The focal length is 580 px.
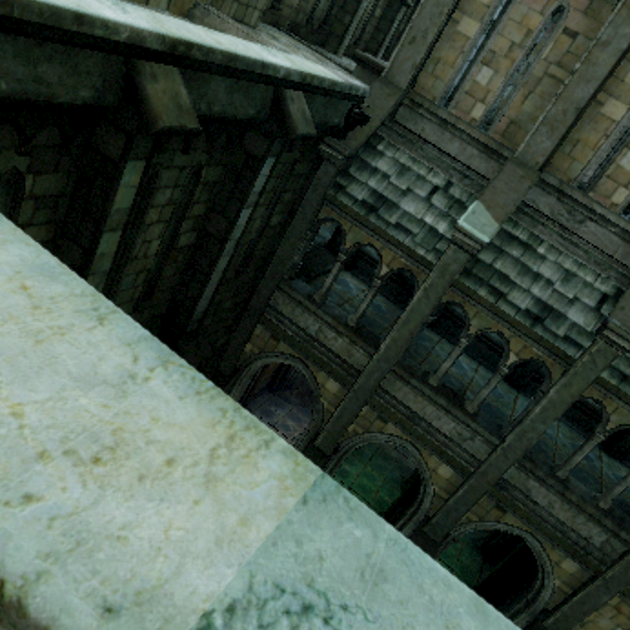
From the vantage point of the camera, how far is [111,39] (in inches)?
210

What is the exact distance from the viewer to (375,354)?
42.1ft

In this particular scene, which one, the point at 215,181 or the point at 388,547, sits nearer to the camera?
the point at 388,547

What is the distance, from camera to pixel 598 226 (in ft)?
39.1

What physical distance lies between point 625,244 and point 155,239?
29.3 ft

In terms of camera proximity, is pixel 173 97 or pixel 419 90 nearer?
pixel 173 97

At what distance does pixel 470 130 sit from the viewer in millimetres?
12287

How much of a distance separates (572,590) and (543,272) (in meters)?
6.96

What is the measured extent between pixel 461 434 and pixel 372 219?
5.01 metres

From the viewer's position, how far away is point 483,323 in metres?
12.1

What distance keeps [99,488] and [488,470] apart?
1232cm

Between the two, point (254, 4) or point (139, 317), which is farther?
point (254, 4)

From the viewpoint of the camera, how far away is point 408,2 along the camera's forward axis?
2191 centimetres

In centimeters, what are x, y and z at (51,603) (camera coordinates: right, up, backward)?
(-46, -51, -96)

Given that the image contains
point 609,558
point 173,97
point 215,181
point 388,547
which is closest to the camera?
point 388,547

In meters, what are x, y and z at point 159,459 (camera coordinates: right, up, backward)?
(-0.37, -0.35, -1.35)

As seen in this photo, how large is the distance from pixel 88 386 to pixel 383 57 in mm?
25969

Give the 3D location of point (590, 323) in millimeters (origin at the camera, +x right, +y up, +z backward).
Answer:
(5247, -207, -11498)

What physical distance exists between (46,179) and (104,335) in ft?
17.3

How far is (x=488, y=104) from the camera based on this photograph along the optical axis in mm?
12206

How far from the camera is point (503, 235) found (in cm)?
1211

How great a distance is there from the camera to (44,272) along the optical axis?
174 cm

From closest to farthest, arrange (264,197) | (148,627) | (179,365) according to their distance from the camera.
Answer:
1. (148,627)
2. (179,365)
3. (264,197)
